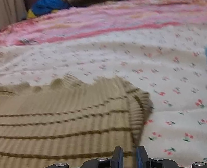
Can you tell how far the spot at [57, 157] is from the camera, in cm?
19.4 cm
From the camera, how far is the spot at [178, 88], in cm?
30.2 cm
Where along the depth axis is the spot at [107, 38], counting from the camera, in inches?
22.2 in
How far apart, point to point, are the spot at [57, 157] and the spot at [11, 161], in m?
0.061 m
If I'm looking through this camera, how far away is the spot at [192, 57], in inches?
14.7 in
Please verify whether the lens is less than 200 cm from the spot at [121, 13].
yes
